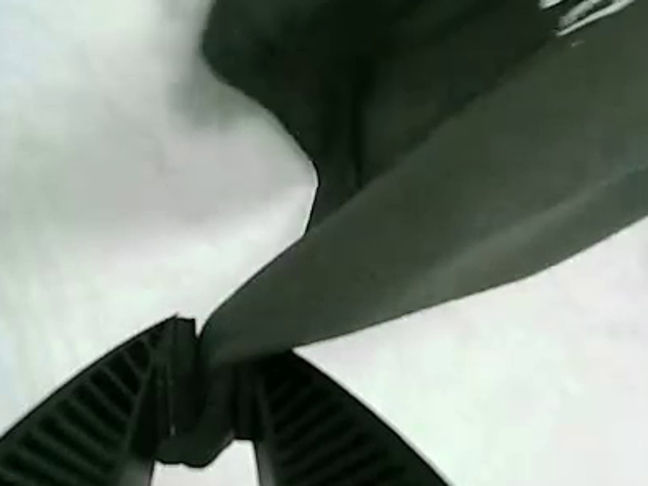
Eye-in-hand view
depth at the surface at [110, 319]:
19.6cm
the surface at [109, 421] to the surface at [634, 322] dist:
14.8cm
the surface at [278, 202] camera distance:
19.1cm
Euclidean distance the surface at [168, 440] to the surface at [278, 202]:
8.4cm
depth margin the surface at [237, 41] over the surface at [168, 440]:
5.8cm
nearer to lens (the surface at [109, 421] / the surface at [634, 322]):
the surface at [109, 421]
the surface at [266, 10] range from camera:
17.2cm
